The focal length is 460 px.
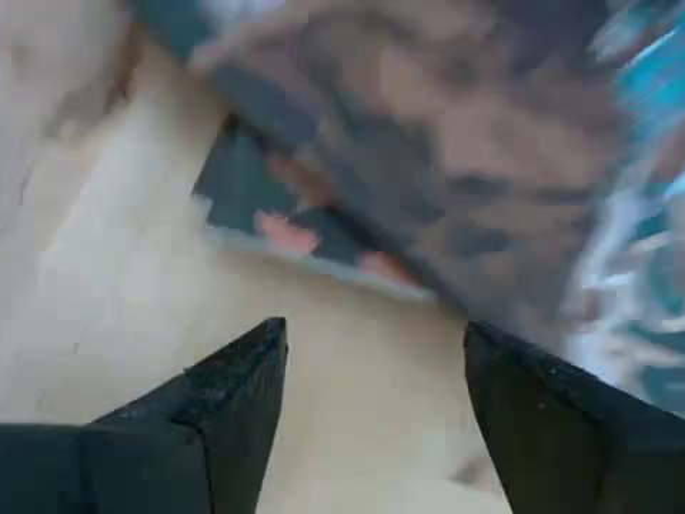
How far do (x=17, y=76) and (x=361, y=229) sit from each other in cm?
11.6

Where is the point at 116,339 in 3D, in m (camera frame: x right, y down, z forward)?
(-0.066, 0.024, 0.132)

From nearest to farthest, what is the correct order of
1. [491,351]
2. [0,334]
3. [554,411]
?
[554,411], [491,351], [0,334]

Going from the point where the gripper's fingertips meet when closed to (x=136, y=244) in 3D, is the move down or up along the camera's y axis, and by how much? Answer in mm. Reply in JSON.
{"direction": "up", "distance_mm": 24}

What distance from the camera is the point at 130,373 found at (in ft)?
0.429

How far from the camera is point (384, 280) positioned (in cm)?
13.5

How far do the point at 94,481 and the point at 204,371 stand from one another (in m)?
0.039

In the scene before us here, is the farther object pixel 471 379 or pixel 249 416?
pixel 471 379

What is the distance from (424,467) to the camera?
0.146 m

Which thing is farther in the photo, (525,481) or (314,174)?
(314,174)

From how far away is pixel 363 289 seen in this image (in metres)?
0.153

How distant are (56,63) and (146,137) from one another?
0.036 m

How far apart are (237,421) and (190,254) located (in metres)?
0.085

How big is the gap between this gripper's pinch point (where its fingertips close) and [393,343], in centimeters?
4.4

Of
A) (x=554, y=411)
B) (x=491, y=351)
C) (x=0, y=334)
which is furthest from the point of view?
(x=0, y=334)

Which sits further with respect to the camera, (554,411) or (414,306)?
(414,306)

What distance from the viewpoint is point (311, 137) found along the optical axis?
0.128 meters

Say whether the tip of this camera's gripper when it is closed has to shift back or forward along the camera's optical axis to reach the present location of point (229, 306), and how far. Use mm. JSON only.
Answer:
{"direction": "forward", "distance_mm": 32}

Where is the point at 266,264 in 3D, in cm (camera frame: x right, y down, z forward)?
(-2.4, 0.2, 14.7)

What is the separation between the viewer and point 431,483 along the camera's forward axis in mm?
145

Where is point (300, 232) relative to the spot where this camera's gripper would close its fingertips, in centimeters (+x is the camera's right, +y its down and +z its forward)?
(-2.0, -2.7, 2.2)

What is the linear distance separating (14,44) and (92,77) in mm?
24

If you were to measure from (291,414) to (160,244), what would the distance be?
0.065m

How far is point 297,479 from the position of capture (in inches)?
5.36

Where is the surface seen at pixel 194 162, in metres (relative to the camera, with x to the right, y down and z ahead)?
(-0.048, -0.030, 0.148)

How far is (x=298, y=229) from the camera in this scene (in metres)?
0.131

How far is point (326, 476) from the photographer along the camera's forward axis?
0.454ft
